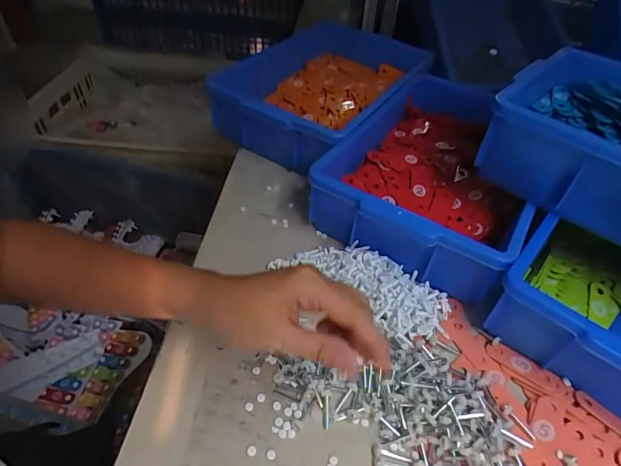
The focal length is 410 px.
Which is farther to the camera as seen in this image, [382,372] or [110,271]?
[382,372]

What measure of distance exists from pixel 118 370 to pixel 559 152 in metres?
0.868

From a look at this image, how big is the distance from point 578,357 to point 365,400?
0.201 meters

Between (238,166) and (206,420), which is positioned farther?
(238,166)

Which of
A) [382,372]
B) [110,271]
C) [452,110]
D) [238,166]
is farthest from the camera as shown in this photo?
[452,110]

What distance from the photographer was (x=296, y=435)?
361 millimetres

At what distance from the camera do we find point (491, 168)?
47.0 centimetres

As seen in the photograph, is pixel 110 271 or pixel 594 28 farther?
pixel 594 28

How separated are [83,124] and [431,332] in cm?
119.9

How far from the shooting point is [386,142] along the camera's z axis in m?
0.607

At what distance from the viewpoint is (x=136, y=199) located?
3.411 ft

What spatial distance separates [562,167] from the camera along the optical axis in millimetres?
417

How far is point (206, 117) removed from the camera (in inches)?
46.86

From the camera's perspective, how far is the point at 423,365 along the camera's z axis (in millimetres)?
391

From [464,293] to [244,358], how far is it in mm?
252

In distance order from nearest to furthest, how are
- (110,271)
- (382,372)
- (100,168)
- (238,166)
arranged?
1. (110,271)
2. (382,372)
3. (238,166)
4. (100,168)

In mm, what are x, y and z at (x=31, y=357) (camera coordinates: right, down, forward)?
(-583, 259, 850)

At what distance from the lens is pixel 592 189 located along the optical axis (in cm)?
40.7

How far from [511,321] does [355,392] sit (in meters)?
0.175

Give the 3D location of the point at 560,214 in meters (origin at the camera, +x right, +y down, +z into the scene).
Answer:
(0.273, -0.020, 0.445)

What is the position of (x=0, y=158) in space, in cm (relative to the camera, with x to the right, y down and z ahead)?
(-80.1, -19.3, 105.2)

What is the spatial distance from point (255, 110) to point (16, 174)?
33.48 inches

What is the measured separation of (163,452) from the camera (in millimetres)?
341
